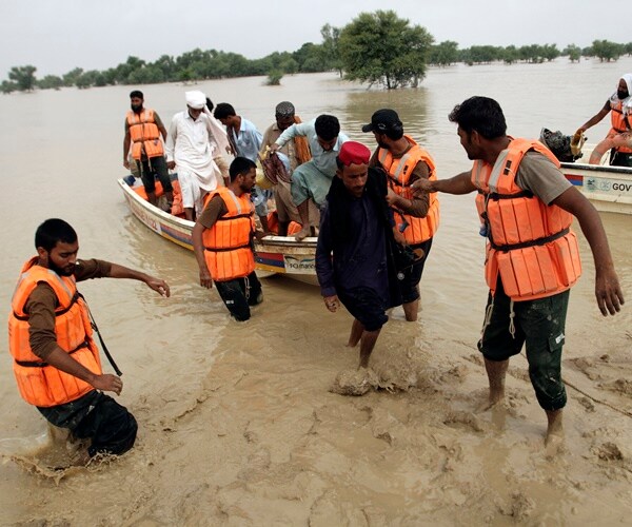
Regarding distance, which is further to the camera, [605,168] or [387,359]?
[605,168]

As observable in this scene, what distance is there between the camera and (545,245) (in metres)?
2.78

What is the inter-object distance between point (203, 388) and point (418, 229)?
2.19 meters

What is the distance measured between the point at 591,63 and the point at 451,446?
62052 millimetres

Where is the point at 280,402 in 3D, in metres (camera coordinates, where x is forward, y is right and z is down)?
(3.91, -0.26, 1.03)

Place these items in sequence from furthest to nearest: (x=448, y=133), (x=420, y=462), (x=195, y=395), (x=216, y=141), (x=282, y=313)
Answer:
(x=448, y=133) > (x=216, y=141) > (x=282, y=313) > (x=195, y=395) > (x=420, y=462)

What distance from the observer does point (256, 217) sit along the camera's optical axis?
23.4ft

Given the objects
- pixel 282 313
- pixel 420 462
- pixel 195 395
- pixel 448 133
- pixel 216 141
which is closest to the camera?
pixel 420 462

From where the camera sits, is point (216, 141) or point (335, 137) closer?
point (335, 137)

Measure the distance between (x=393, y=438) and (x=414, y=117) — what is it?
1884 centimetres

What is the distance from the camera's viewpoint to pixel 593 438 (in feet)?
10.5

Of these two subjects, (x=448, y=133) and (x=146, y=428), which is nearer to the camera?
(x=146, y=428)

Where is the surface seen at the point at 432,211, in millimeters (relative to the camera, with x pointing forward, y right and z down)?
(4477, 988, -443)

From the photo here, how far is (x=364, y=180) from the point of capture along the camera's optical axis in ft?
11.2

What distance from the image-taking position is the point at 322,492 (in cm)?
298

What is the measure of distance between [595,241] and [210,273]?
3327mm

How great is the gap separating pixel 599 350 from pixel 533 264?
2136mm

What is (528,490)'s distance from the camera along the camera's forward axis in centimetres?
288

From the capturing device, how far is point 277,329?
16.8 feet

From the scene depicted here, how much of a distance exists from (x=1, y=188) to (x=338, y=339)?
11873 mm

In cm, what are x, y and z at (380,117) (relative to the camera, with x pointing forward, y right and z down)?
(402, 49, -111)

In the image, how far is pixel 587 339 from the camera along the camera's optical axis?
4.57 metres

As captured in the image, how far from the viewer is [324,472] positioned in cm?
313
